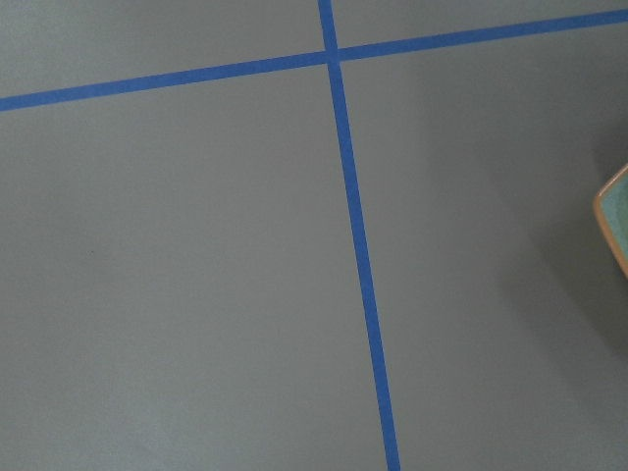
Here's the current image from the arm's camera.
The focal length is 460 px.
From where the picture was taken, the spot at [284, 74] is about 13.9 inches away.
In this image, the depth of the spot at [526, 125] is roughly 14.1 inches.
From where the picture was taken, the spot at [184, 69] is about 13.9 inches away.
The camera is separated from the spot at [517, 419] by 14.2 inches.
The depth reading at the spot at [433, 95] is 14.0 inches.
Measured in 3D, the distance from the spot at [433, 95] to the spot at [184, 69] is 7.6 inches.
